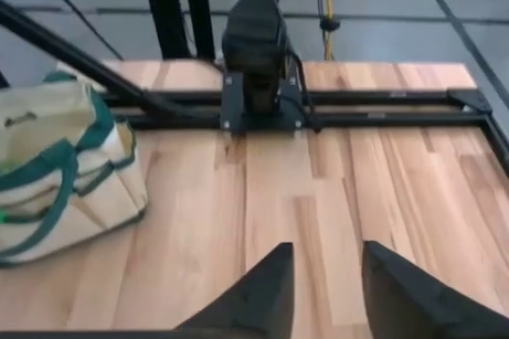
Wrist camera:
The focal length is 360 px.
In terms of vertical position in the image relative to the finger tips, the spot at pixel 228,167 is further up.
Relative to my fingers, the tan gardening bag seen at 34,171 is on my left.
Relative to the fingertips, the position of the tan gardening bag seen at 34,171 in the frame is higher.
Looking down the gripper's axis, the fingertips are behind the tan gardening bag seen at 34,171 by 0.202 meters.
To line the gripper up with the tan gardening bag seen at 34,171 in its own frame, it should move 0.239 meters left and 0.033 meters down.
